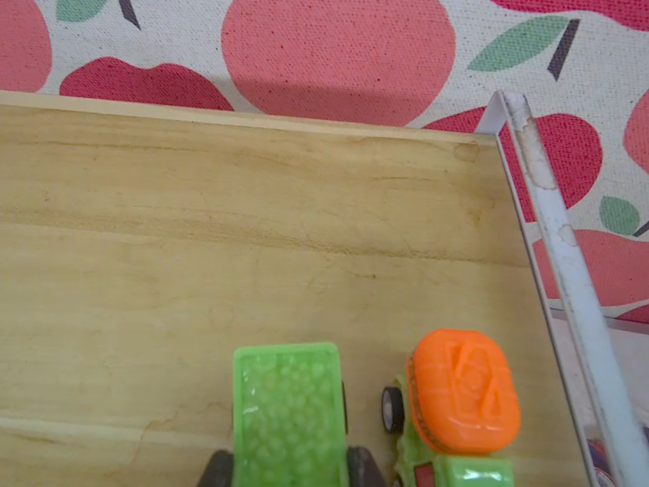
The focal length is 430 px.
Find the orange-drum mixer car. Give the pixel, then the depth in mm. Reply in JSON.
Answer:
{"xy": [457, 439], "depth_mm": 109}

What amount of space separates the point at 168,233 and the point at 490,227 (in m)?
0.136

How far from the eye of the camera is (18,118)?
19.3 cm

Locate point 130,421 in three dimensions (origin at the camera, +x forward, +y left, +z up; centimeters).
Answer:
(13.1, 6.2, -5.2)

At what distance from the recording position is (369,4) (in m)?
0.313

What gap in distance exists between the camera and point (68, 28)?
13.19 inches

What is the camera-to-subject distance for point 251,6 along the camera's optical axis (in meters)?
0.317

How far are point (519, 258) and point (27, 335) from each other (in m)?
0.189

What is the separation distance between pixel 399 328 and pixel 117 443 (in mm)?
100

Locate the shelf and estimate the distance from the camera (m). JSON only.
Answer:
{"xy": [70, 262], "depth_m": 0.157}

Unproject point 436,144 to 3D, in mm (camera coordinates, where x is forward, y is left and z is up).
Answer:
(213, -54, 46)

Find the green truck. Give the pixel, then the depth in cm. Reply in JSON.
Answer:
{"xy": [289, 406], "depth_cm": 9.7}

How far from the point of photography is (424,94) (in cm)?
36.8

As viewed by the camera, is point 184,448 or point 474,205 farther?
point 474,205

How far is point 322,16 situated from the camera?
1.056ft

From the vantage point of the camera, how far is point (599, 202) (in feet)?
1.474

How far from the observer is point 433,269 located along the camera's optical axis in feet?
0.574

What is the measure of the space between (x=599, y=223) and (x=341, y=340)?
424 millimetres

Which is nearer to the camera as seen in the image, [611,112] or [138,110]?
[138,110]

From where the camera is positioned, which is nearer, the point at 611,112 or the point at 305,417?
the point at 305,417
